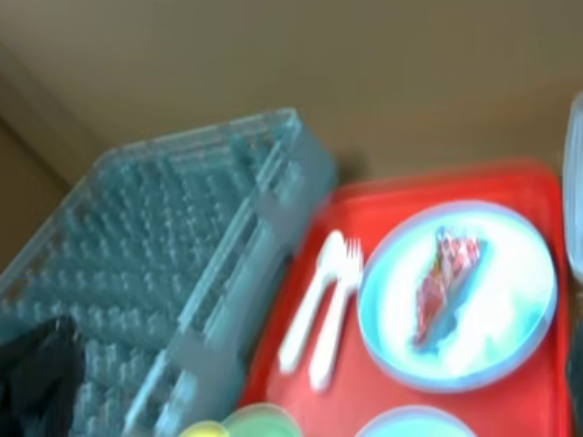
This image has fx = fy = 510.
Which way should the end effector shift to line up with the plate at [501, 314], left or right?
Right

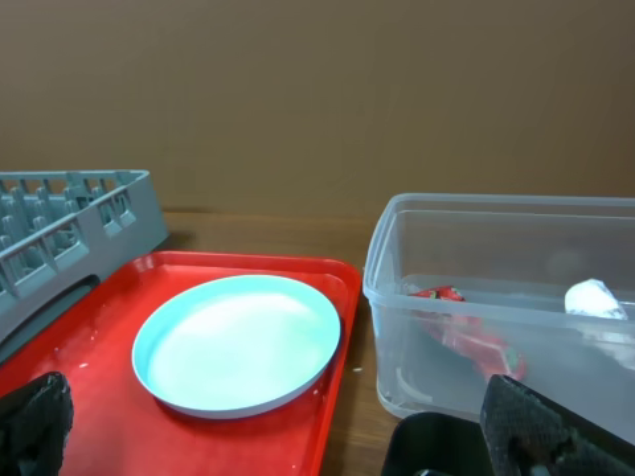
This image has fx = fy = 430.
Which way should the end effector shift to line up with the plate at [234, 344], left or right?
Left

